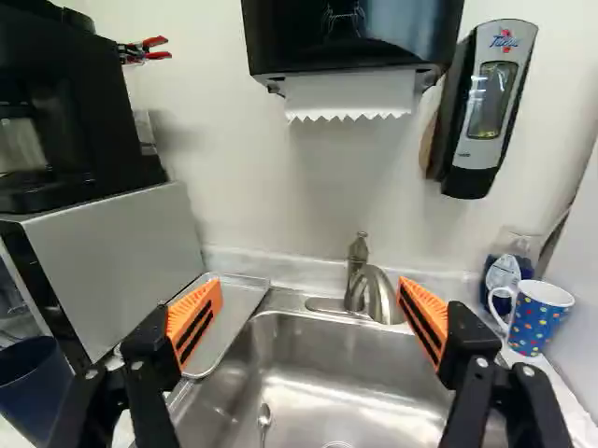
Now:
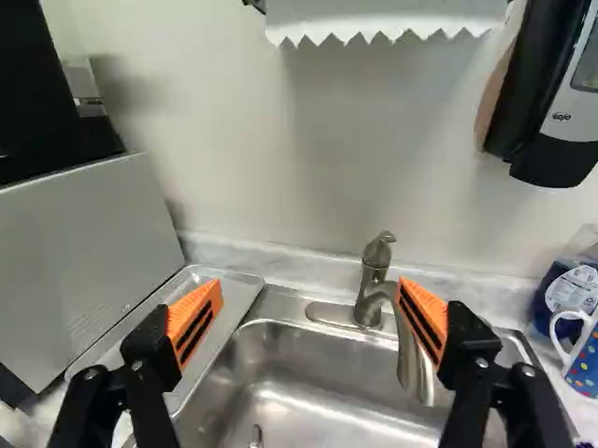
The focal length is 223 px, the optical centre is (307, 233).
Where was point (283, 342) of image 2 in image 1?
[287, 331]
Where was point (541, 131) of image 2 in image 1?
[453, 164]
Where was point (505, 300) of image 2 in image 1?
[459, 289]
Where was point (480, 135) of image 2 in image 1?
[423, 168]
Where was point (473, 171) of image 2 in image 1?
[422, 192]
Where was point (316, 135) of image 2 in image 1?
[311, 169]
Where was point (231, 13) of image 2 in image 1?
[254, 90]
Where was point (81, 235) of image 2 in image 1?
[139, 239]
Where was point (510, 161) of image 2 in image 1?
[441, 183]
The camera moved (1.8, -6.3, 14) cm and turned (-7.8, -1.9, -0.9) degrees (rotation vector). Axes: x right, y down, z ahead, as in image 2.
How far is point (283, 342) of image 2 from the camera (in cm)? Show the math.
Same point in image 1: (287, 331)
Lens distortion: small
With the camera's turn undone = (287, 331) rotated by (7.8, 1.9, 0.9) degrees = (294, 296)
Parallax in y = 296 − 342 = -46 px
Pixels from centre = 296 − 233 = 63 px
Depth = (focal length × move down − pixels from centre × move ahead) ÷ parallax = (223 × (-6.3) − 63 × 14) ÷ (-46) = (-1404.9 − 882) ÷ (-46) = -2286.9 ÷ (-46) = 49.7 cm
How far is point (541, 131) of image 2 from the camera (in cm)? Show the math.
Same point in image 1: (453, 164)
Lens distortion: too large to triangulate
Estimated depth ≈ 26.0 cm
